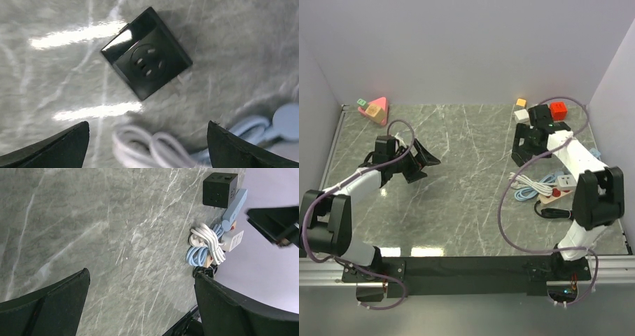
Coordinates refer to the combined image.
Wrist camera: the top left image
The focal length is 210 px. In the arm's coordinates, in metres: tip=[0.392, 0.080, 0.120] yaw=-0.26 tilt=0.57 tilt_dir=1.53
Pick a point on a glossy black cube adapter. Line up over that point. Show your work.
Glossy black cube adapter: at (146, 53)
Where the gripper would land: (162, 90)
Gap right in the picture ~ -0.007 m
Gap up in the picture ~ 0.048 m
Picture right, in the arm's axes = (cos(yaw), sin(yaw)) = (cos(-0.26), sin(-0.26)) = (0.966, -0.257)
Picture up, in the arm's axes = (-sin(yaw), cos(yaw)) = (0.257, 0.966)
Move = gap right * picture right + gap up * picture up = -0.007 * (0.966, -0.257) + 0.048 * (0.257, 0.966) = (0.006, 0.048) m
Goal = tip + move = (0.392, 0.080) + (0.006, 0.048) = (0.398, 0.128) m
Distance to move = sqrt(0.006**2 + 0.048**2) = 0.048 m
Lined up to begin with (within 0.02 m)? 0.048 >= 0.02, so no
